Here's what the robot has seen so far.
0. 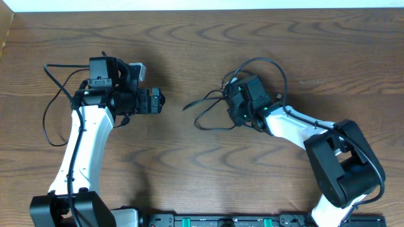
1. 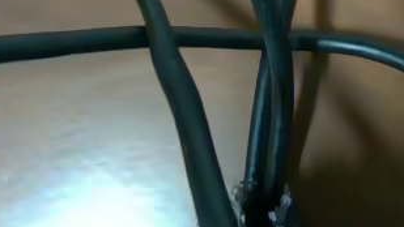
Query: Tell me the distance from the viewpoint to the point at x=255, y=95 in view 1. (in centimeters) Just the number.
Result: 10.4
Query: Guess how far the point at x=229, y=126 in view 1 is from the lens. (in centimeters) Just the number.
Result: 10.7
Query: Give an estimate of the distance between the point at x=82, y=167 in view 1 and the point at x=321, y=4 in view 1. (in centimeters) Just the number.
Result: 7.4
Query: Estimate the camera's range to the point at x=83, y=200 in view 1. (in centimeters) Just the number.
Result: 11.3
